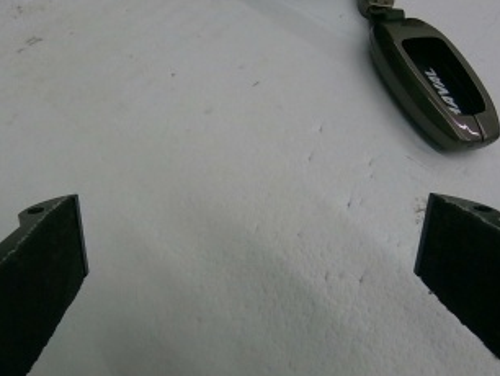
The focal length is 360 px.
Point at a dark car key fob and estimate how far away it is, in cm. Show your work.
Location: (432, 82)
Edge pixels: (393, 96), (454, 47)
Size in the image = √((454 - 393)² + (96 - 47)²) = 78 px
True size ≈ 4.1 cm
Distance = focal length · true size / size in the image = 360 · 4.1 / 78 = 18.9 cm
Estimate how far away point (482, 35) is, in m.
0.220
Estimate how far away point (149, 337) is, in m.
0.123
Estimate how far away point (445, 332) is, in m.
0.127
